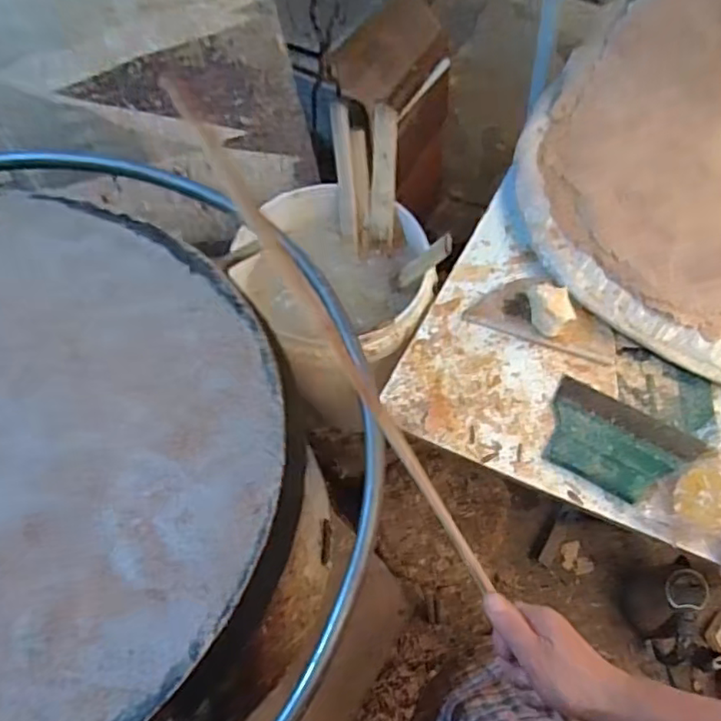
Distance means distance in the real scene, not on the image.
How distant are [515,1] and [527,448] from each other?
2101 mm

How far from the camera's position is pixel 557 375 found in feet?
2.65

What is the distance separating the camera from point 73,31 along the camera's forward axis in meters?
0.95

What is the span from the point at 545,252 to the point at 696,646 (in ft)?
2.98

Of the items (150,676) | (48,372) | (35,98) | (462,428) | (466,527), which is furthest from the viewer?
(466,527)

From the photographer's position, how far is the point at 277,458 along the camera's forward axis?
22.97 inches

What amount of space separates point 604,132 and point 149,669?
0.91 m

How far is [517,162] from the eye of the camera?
3.190 ft

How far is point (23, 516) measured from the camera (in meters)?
0.59

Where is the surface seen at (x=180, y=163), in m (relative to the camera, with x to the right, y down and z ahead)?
(-0.261, -0.289, 1.092)

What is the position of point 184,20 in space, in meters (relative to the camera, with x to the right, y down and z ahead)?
(-0.214, -0.436, 0.969)

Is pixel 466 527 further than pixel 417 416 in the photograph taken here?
Yes

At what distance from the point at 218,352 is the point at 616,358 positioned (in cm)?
51.4

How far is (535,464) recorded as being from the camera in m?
0.74

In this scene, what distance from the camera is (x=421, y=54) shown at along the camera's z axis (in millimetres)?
1477

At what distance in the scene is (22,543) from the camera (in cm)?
57.7

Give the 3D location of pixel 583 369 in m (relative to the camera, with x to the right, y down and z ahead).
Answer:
(0.314, 0.016, 0.806)

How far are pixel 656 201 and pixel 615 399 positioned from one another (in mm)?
312

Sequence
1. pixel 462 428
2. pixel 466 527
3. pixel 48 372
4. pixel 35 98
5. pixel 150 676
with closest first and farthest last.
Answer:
pixel 150 676
pixel 48 372
pixel 462 428
pixel 35 98
pixel 466 527

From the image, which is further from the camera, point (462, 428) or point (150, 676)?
point (462, 428)

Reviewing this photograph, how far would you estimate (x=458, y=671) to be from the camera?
770 mm

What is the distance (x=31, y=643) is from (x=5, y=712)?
5.3 centimetres

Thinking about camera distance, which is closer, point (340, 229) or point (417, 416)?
point (417, 416)
